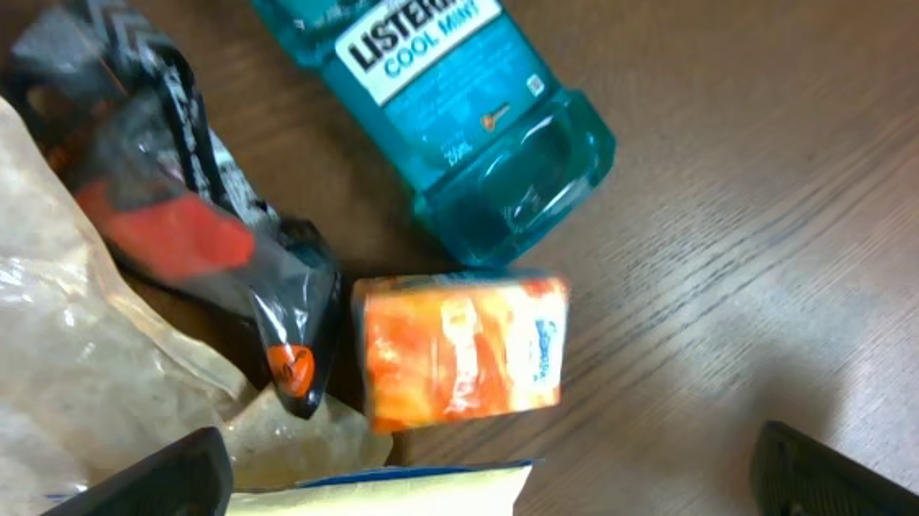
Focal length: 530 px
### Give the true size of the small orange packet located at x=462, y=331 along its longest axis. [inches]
Best guess, 3.0 in.

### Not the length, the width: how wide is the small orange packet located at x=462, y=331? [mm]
53 mm

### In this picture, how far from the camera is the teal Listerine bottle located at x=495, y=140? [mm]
About 185 mm.

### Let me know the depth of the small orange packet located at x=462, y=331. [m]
About 0.192 m.

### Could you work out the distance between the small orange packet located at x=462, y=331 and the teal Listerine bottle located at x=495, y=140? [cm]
Straight line: 6.9 cm.

